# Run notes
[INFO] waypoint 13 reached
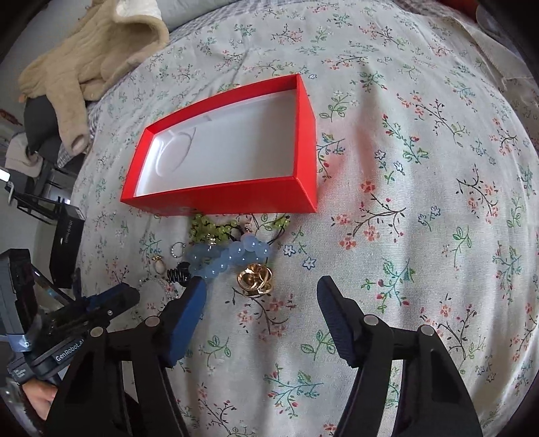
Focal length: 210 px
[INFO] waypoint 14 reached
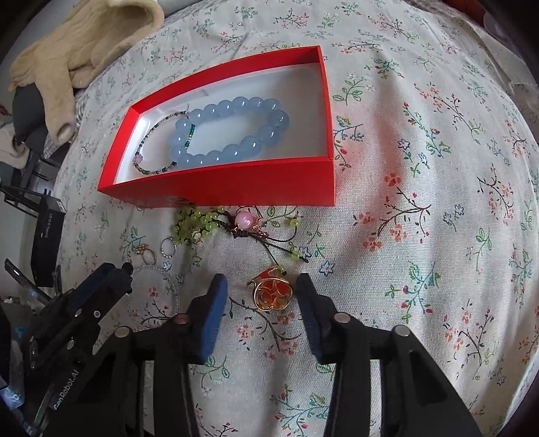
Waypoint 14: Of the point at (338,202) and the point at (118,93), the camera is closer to the point at (338,202).
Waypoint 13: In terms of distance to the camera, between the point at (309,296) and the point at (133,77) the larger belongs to the point at (133,77).
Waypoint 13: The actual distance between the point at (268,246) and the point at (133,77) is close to 0.573 metres.
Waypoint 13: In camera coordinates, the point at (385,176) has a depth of 0.136 metres.
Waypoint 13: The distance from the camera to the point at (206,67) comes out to 0.301 metres.
